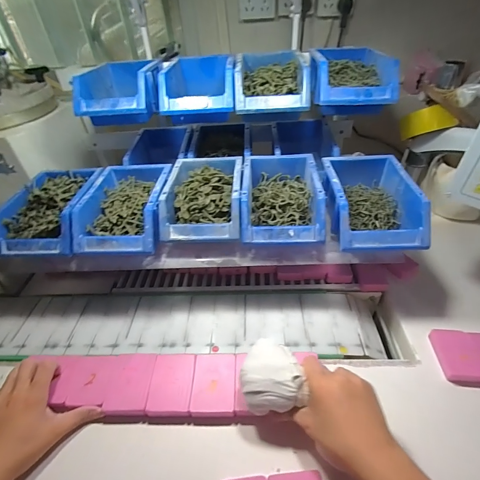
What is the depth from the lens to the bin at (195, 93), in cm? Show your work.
Opposite edges: (157, 89), (234, 89)
True size across the line of sight ≈ 14.0 cm
Size in the image = 234 - 157 = 77 px
Focal length ≈ 290 px
Depth = focal length × true size / size in the image = 290 × 14.0 / 77 = 52.7 cm
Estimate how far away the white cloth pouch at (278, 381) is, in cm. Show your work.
Opposite edges: (265, 338), (265, 415)
True size across the line of sight ≈ 9.6 cm
Size in the image = 415 - 338 = 77 px
Depth = focal length × true size / size in the image = 290 × 9.6 / 77 = 36.2 cm
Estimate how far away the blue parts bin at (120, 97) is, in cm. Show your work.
Opposite edges: (72, 93), (157, 93)
True size across the line of sight ≈ 16.1 cm
Size in the image = 157 - 72 = 85 px
Depth = focal length × true size / size in the image = 290 × 16.1 / 85 = 54.9 cm
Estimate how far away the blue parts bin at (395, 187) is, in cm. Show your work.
Opposite edges: (327, 203), (430, 203)
True size across the line of sight ≈ 16.0 cm
Size in the image = 430 - 327 = 103 px
Depth = focal length × true size / size in the image = 290 × 16.0 / 103 = 45.0 cm
